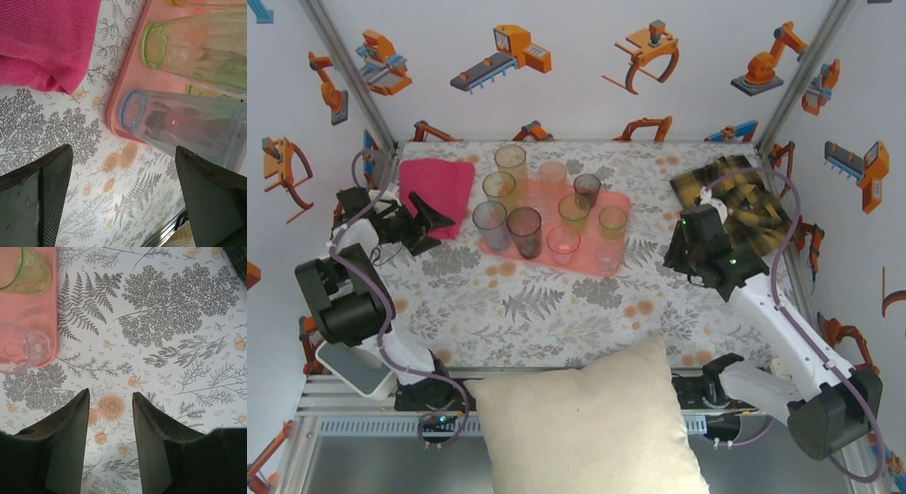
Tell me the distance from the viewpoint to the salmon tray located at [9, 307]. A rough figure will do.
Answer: 30 cm
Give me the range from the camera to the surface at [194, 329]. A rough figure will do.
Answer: 27 cm
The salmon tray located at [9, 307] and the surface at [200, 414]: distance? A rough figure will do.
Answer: 33 cm
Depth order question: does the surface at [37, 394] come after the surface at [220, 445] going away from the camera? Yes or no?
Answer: Yes
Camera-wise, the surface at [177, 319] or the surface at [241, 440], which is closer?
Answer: The surface at [241, 440]
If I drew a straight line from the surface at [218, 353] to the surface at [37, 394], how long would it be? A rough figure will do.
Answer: 28 cm
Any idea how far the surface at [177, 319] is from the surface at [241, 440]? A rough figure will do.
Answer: 25 cm
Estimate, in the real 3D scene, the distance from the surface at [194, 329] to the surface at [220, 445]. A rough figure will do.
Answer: 26 cm
